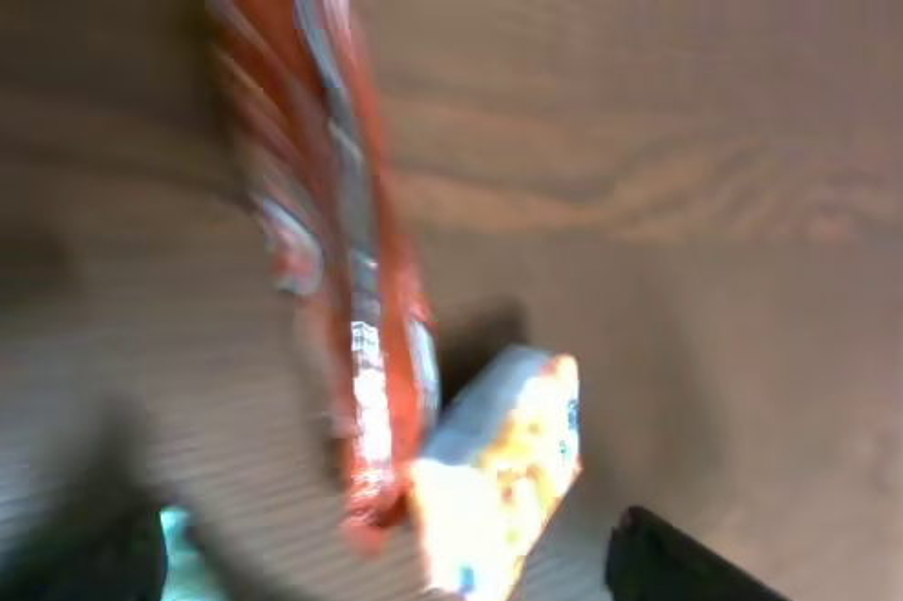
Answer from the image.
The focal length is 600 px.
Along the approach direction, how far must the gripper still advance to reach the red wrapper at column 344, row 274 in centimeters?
6.9
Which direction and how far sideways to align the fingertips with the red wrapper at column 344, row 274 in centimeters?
left: 0.9
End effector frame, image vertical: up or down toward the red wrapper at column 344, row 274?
up
